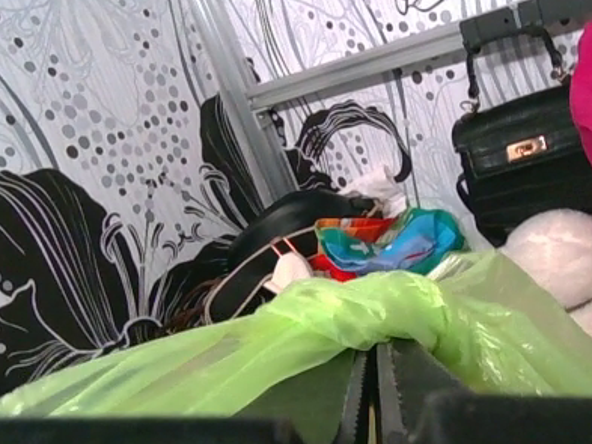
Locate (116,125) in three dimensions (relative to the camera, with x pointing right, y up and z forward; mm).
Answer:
(-223, 121, 772)

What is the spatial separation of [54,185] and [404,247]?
1.372 ft

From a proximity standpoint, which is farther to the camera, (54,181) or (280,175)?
(280,175)

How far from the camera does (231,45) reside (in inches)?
34.67

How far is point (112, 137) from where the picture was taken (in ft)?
2.52

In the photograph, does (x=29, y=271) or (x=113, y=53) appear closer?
(x=29, y=271)

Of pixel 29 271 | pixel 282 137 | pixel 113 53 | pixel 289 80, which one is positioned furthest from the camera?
pixel 282 137

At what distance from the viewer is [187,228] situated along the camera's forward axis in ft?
2.77

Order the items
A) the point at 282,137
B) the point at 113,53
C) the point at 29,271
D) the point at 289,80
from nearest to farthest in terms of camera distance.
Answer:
the point at 29,271 → the point at 113,53 → the point at 289,80 → the point at 282,137

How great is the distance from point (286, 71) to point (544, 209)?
41.8cm

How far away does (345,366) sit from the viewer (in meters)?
0.10

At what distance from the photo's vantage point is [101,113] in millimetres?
757

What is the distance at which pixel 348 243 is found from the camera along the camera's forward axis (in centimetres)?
73.6

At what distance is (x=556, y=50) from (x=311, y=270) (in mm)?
363

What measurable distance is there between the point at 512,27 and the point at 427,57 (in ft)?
0.40

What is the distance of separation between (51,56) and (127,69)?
0.10 meters

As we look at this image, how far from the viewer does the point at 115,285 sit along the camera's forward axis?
0.76 m

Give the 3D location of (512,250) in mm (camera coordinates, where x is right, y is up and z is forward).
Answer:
(232, -31, 604)

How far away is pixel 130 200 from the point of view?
78.0 cm

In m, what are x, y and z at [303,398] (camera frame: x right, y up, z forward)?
(0.001, -0.025, 0.084)

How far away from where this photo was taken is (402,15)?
70.9 cm

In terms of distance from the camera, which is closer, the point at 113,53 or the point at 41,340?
the point at 41,340

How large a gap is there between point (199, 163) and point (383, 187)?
0.27m
